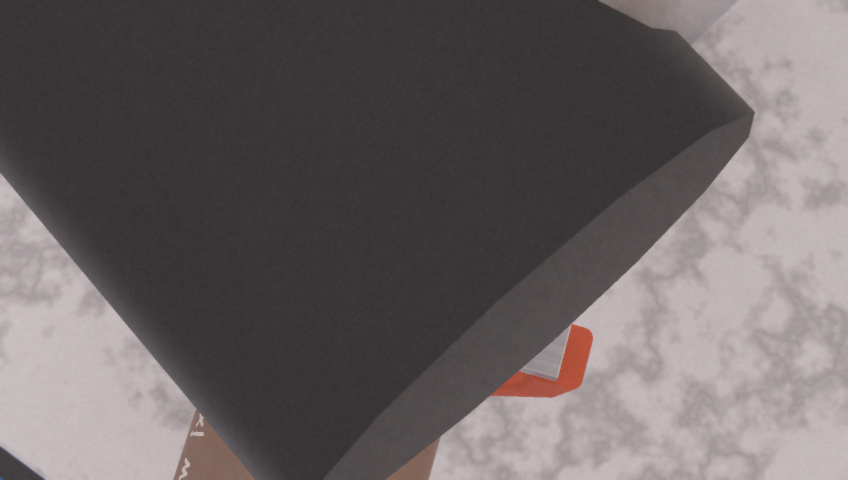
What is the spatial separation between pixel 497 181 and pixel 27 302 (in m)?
0.495

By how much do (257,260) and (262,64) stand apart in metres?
0.026

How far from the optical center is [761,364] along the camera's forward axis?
65.2cm

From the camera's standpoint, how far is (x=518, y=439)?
64.4 centimetres

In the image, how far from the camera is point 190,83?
208 mm

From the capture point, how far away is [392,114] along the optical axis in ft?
0.663

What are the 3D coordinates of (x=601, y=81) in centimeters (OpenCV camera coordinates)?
(2.4, -2.2, 20.9)

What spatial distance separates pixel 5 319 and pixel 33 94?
1.497ft

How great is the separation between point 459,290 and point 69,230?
71mm

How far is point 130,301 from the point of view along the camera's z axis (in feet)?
0.759

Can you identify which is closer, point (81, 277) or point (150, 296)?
point (150, 296)

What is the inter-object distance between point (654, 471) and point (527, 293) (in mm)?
448

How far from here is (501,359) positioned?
253mm

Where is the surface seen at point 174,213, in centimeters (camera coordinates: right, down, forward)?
(-3.5, -0.4, 21.2)

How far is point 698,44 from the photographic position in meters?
0.689

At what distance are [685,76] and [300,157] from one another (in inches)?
2.30

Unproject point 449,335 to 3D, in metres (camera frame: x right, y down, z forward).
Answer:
(0.003, 0.012, 0.198)

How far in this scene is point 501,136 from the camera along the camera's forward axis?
0.201 meters

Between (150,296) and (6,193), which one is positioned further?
(6,193)

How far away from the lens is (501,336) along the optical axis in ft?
0.747
